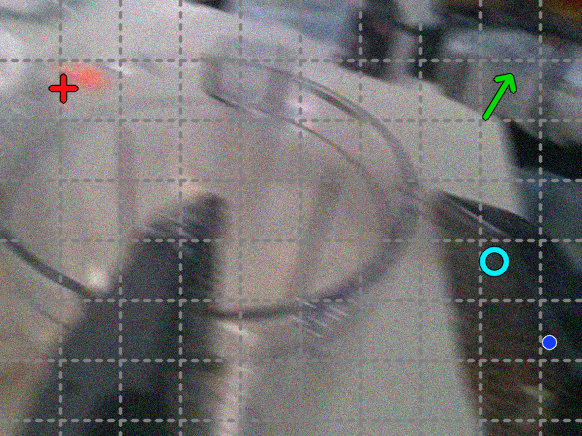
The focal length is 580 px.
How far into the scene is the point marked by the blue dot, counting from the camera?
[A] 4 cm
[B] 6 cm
[B] 6 cm
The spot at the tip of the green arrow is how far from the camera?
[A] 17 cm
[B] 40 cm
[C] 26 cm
[B] 40 cm
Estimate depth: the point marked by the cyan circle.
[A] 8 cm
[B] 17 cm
[A] 8 cm
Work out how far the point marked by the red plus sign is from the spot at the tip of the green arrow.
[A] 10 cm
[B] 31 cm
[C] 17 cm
[B] 31 cm
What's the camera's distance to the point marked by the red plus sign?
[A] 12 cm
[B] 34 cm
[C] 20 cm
[C] 20 cm
